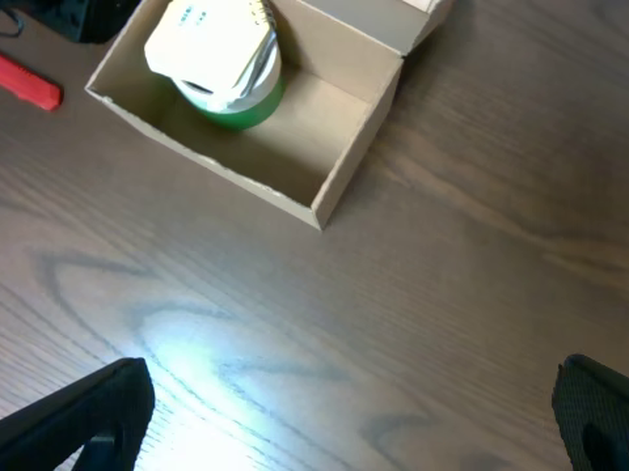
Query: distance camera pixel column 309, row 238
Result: About 394 millimeters
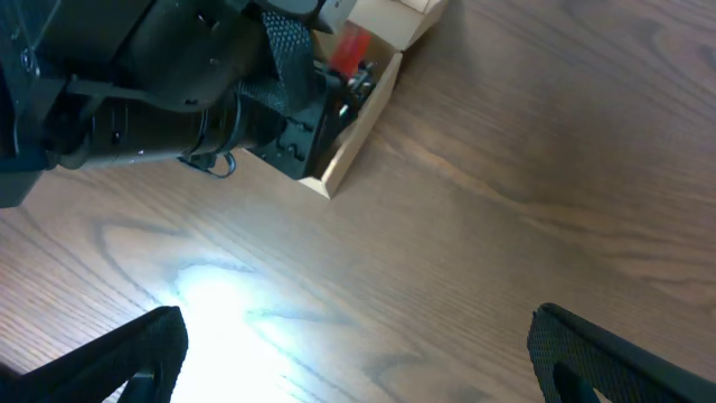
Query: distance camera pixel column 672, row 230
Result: About 394 millimeters
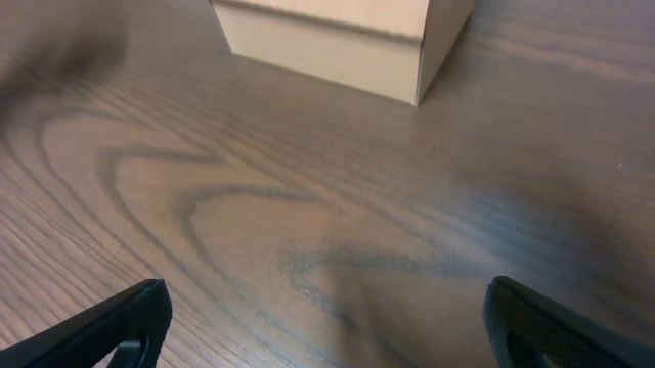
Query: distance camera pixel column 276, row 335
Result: About 184 millimeters
